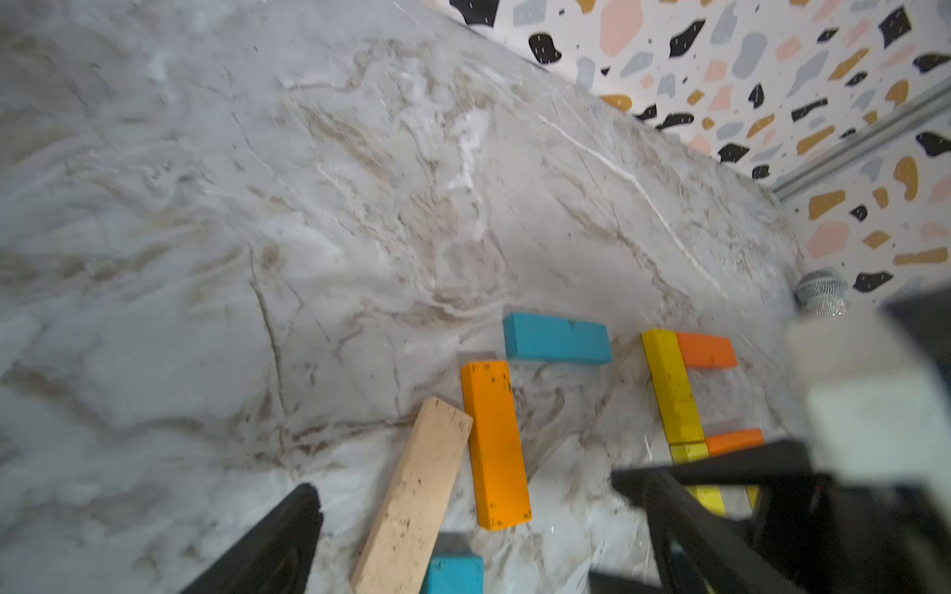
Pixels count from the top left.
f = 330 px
[INFO] the orange block at <503, 506> L-R distance from jaws (mm): right by 19
[INFO] lateral move to align with the plain pale wood plank at <401, 541> (mm): left by 33
[INFO] the yellow wooden plank at <668, 370> offset from the fingertips along pointing direction (mm): 171
